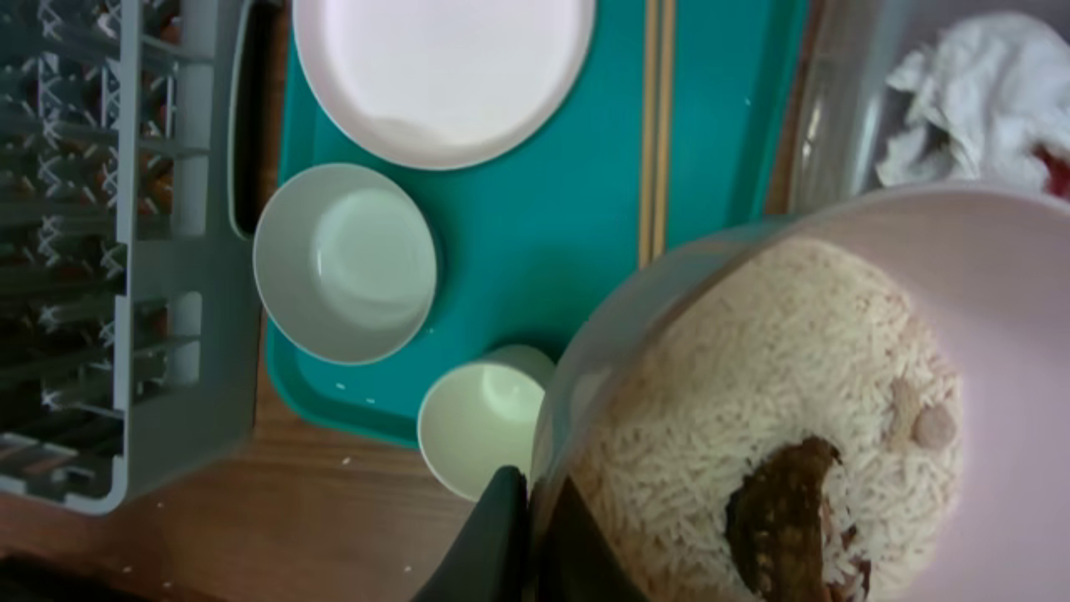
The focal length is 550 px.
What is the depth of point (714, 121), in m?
0.32
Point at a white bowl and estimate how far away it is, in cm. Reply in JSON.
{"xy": [343, 248], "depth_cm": 37.0}
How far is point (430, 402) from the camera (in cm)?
28.8
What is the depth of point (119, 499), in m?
0.32
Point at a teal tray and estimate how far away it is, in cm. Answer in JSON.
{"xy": [532, 214], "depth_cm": 34.6}
